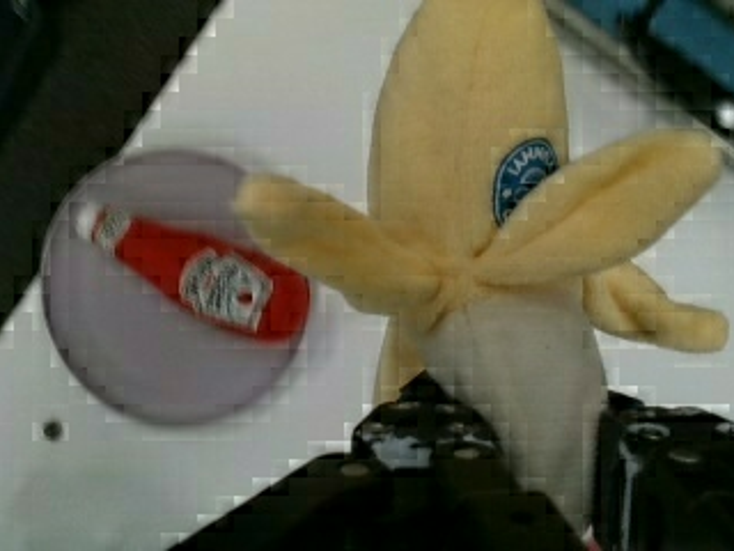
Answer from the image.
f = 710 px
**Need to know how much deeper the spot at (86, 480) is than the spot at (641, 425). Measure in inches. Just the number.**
19.0

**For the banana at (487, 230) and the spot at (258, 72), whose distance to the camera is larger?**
spot at (258, 72)

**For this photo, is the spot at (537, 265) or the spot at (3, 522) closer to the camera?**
spot at (537, 265)

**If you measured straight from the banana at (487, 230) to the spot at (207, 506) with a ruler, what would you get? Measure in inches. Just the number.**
20.5

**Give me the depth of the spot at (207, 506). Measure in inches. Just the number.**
24.5

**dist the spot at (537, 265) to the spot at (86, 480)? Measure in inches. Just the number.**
21.9

